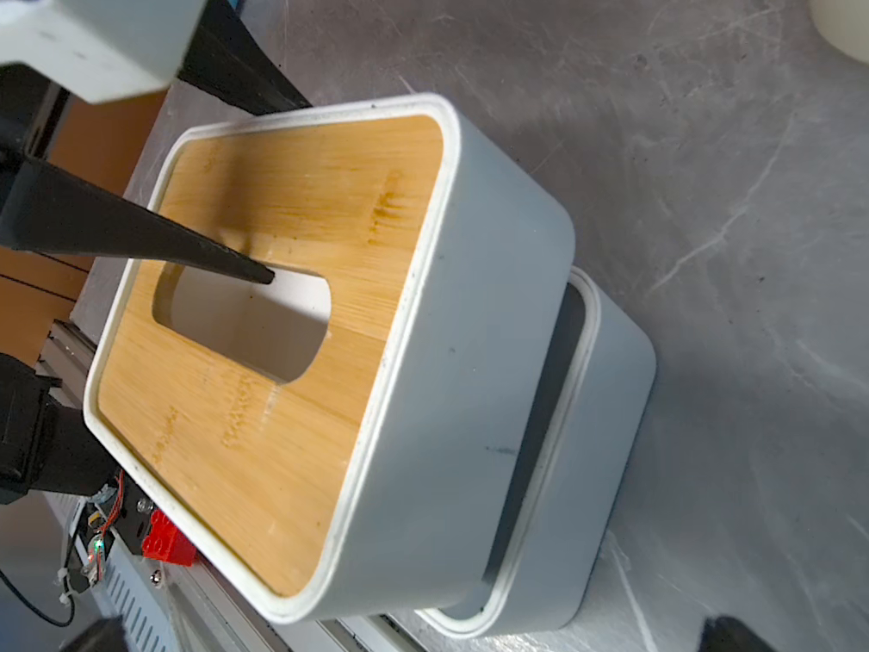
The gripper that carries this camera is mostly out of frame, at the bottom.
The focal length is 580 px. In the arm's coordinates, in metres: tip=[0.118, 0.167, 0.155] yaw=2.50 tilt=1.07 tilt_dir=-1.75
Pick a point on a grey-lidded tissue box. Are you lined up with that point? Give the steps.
Grey-lidded tissue box: pixel (580, 459)
Where the gripper would land if lowered straight down: (693, 630)
Gap right in the image ≈ -0.016 m
Gap up in the image ≈ 0.051 m
Image right, in the arm's axes = (cos(yaw), sin(yaw)) = (cos(2.50), sin(2.50)) = (-0.801, 0.598)
Image up, in the arm's axes = (-sin(yaw), cos(yaw)) = (-0.598, -0.801)
Move = gap right × image right + gap up × image up = -0.016 × (-0.801, 0.598) + 0.051 × (-0.598, -0.801) = (-0.018, -0.050) m
Target = tip + move = (0.118, 0.167) + (-0.018, -0.050) = (0.100, 0.117) m
Length of the move = √((-0.018)² + (-0.050)²) = 0.053 m
Lined up (within 0.02 m)? 0.053 ≥ 0.02, so no
